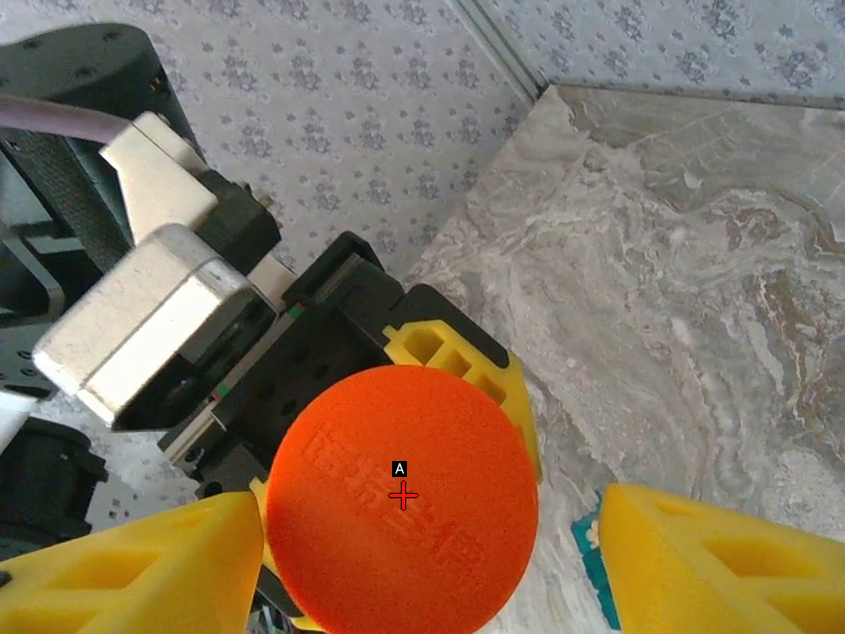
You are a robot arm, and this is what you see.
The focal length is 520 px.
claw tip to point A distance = 0.9 centimeters.
